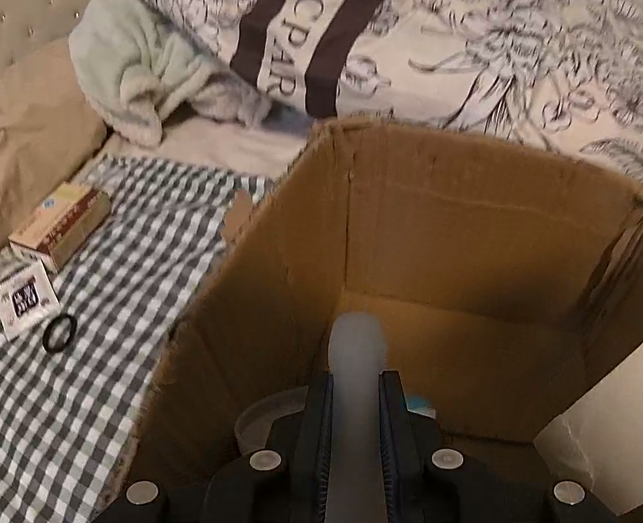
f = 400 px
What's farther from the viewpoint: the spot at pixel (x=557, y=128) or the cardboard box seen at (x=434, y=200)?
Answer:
spot at pixel (x=557, y=128)
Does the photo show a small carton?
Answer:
Yep.
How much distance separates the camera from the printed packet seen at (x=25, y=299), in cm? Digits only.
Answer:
30.3
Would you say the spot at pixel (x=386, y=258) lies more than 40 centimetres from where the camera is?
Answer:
Nope.
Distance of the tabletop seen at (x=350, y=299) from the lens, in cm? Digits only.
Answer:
Not found.
